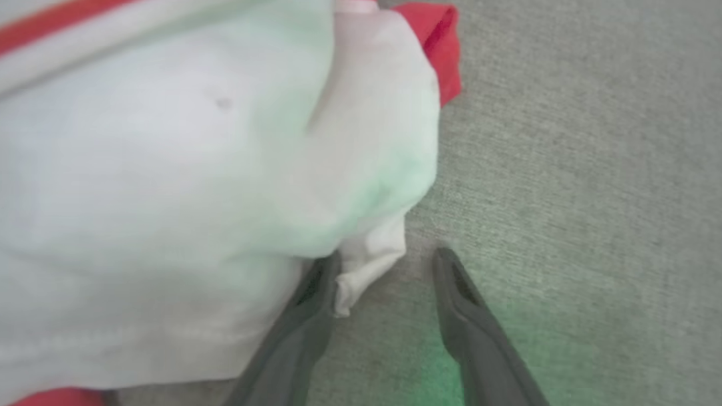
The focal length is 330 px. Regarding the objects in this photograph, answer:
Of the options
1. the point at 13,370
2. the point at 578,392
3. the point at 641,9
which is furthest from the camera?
the point at 641,9

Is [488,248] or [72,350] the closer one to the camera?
[72,350]

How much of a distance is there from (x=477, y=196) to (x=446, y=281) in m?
0.04

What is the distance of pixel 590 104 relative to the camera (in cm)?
12.1

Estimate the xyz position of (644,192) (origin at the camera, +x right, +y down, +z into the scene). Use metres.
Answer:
(0.106, -0.004, 0.116)

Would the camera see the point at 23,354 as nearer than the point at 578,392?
Yes

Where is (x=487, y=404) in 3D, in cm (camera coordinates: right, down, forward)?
(2.3, 3.7, 5.9)

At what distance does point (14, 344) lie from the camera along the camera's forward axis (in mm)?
67

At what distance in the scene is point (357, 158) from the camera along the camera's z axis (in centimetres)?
8.1

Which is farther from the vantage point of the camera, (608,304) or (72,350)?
(608,304)

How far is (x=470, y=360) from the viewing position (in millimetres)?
68

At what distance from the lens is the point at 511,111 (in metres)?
0.12

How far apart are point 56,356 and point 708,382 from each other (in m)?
0.20

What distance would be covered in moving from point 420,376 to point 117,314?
0.08 meters

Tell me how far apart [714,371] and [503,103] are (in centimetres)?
12.4

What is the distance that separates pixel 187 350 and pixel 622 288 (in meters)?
0.13

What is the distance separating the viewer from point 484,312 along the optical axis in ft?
0.25

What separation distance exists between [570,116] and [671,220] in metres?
0.06

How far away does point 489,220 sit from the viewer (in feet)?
0.35

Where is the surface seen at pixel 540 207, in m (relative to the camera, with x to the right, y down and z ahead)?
(0.061, 0.002, 0.110)

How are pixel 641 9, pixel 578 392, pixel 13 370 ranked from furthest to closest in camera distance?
1. pixel 641 9
2. pixel 578 392
3. pixel 13 370

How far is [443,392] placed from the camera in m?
0.10

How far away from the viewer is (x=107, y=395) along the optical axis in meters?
0.09
